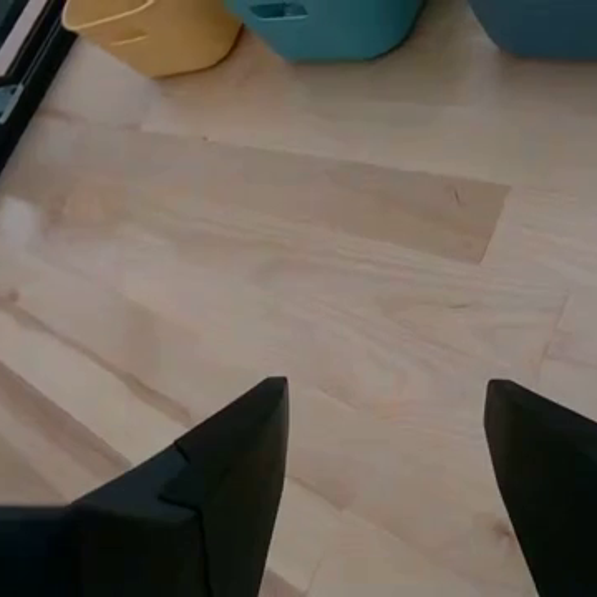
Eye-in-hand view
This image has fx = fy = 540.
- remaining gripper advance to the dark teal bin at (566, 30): 0.20 m
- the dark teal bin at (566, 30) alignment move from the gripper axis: right: 0.10 m and up: 0.09 m
